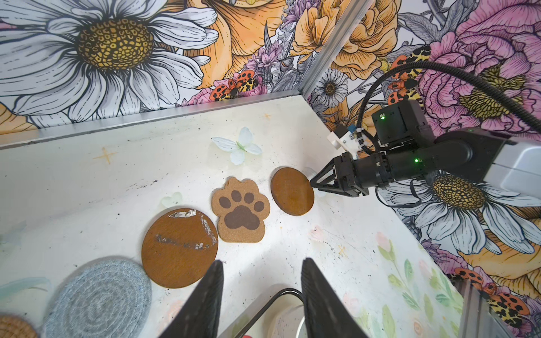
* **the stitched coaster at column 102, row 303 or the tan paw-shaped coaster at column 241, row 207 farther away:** tan paw-shaped coaster
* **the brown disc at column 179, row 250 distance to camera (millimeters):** 291
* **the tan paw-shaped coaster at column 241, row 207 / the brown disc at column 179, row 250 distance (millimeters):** 125
